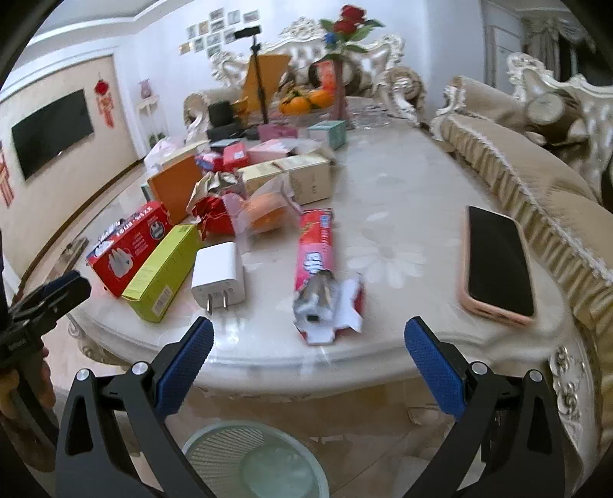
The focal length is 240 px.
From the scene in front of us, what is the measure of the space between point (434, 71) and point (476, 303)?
2879 millimetres

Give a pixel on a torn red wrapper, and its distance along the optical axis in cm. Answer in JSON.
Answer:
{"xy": [315, 264], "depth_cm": 16.1}

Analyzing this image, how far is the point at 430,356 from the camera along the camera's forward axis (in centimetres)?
8.0

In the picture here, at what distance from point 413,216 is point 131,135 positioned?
13.124ft

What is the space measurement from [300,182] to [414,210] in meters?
0.131

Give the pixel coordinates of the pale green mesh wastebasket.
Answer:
(230, 444)

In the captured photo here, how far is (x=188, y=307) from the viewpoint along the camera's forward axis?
171mm

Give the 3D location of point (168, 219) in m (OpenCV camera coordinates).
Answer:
(-0.159, -0.037, 0.228)

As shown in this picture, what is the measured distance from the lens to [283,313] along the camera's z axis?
0.529 feet

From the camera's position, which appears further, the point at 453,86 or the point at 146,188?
the point at 453,86

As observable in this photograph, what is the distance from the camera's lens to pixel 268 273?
0.192 meters

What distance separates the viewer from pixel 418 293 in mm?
160

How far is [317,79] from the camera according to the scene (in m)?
1.461

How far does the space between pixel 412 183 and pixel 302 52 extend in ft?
6.859

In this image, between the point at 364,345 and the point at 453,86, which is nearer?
the point at 364,345

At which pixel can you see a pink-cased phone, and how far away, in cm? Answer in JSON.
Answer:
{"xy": [499, 261], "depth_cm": 15.4}

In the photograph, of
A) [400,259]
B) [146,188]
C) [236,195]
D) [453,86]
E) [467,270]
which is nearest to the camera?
[467,270]

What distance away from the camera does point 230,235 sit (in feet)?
0.779

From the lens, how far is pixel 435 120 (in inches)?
44.50

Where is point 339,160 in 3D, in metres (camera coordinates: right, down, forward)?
(0.049, -0.154, 0.370)
